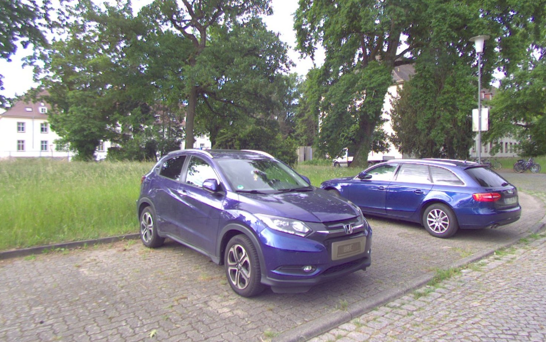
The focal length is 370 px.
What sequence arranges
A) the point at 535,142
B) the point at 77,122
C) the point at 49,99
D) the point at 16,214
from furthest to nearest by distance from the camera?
1. the point at 535,142
2. the point at 49,99
3. the point at 77,122
4. the point at 16,214

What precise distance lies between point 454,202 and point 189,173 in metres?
4.85

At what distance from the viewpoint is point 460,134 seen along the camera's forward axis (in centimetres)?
3952

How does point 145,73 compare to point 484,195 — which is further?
point 145,73

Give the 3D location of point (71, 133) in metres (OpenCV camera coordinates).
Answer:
(-23.77, -4.32, 43.52)

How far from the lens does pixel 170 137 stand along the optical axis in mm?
43991

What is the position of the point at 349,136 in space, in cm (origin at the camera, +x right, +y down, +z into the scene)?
(941, -413, 4527)

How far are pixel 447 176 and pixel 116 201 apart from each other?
6613 millimetres

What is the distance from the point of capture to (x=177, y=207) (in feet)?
17.6

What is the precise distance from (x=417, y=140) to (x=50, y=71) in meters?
44.9

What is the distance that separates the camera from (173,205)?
5482mm

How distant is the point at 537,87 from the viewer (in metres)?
45.5

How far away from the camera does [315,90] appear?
33427 mm

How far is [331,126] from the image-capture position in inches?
965

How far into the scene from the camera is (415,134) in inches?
1666

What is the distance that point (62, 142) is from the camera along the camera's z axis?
44.9 m

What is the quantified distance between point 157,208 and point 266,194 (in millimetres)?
2171

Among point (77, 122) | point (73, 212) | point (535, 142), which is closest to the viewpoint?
point (73, 212)

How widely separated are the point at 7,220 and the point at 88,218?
4.11ft

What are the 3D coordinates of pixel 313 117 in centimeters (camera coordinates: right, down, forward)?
(333, -419, 2983)

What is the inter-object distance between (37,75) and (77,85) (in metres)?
6.66

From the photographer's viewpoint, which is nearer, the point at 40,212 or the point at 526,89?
the point at 40,212

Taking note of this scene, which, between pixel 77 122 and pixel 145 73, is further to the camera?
pixel 77 122
